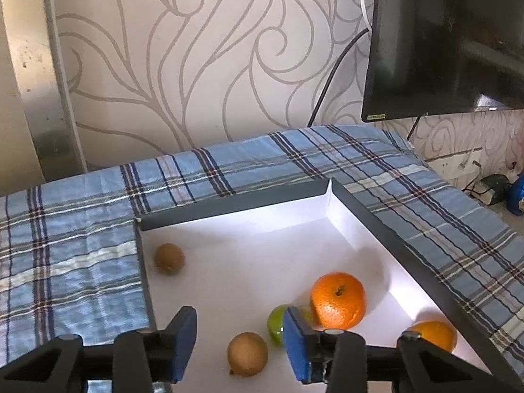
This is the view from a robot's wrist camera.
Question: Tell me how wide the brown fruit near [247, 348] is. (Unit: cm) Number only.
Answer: 2

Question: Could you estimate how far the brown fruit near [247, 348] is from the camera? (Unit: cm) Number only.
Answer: 19

